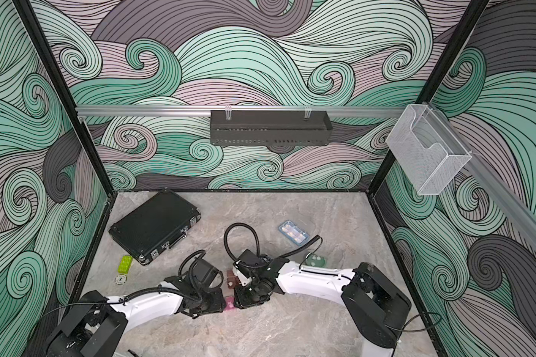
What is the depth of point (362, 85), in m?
0.92
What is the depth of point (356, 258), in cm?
102.0
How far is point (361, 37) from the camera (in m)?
0.82
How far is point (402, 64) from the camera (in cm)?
87.1
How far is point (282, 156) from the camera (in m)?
1.15
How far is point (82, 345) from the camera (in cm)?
44.8
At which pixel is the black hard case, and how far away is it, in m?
(147, 231), 1.048 m
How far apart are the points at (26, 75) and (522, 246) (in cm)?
134.0
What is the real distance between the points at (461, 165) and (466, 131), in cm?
11.3
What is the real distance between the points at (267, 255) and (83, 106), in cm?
83.7
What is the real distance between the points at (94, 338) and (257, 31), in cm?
86.4
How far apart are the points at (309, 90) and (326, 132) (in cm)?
15.2
